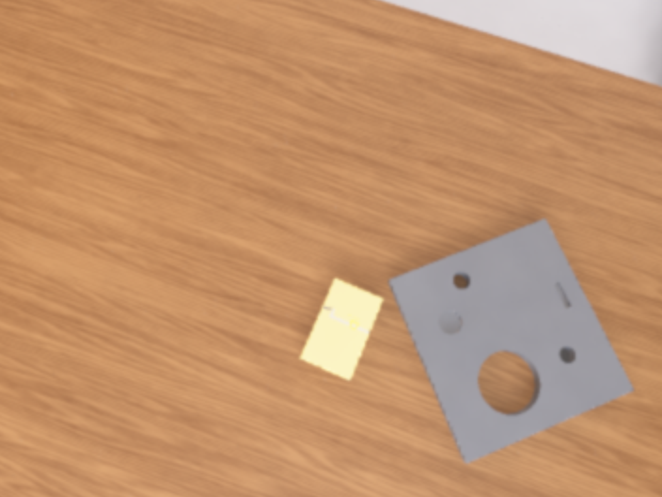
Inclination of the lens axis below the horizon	77 deg
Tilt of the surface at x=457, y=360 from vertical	90 deg
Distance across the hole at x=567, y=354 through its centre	0.013 m
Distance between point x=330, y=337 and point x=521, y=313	0.158 m
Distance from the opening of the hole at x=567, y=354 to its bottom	0.010 m
